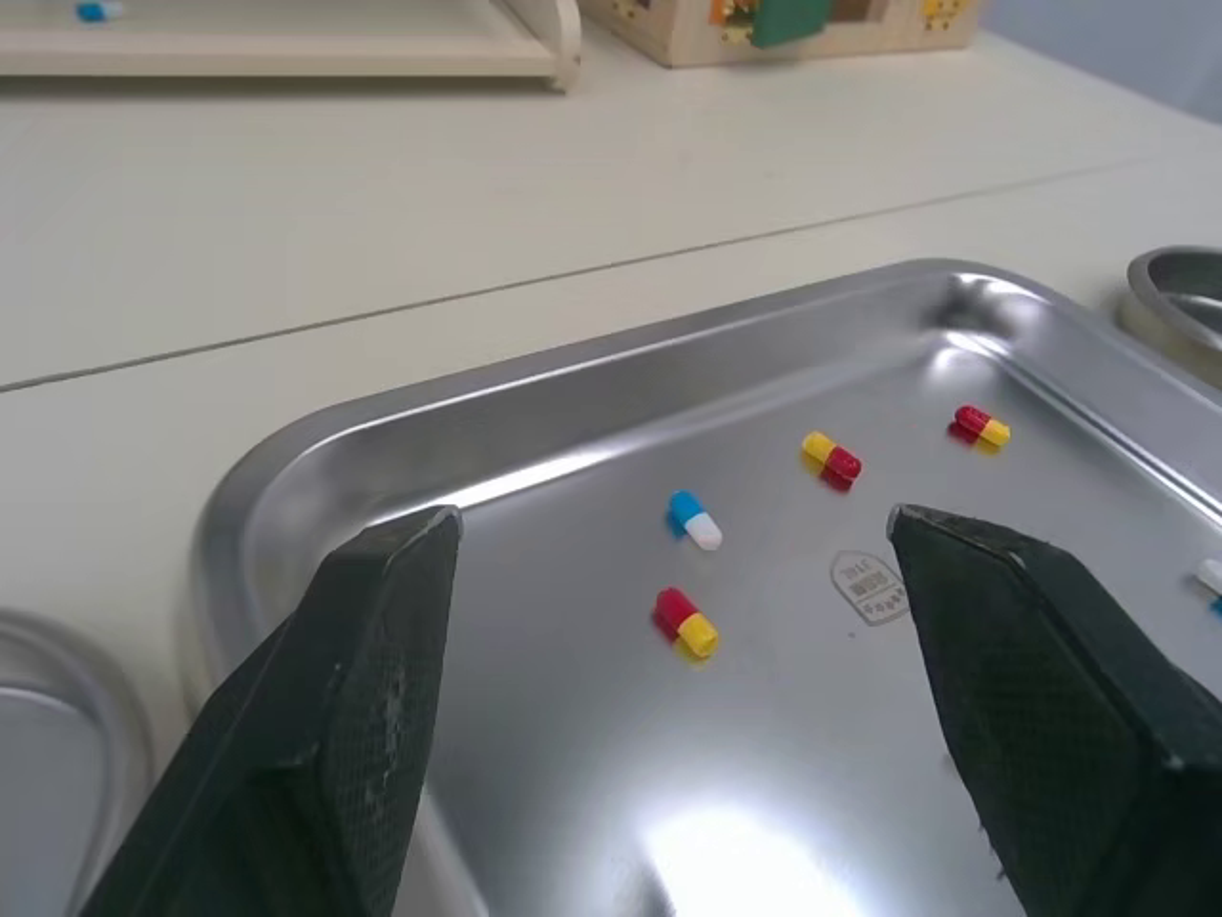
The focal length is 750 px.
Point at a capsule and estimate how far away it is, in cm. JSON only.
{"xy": [986, 428], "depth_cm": 26.0}
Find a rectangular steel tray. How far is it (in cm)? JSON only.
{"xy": [613, 778], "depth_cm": 16.3}
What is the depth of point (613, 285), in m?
0.299
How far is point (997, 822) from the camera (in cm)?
7.6
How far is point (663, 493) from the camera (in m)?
0.226
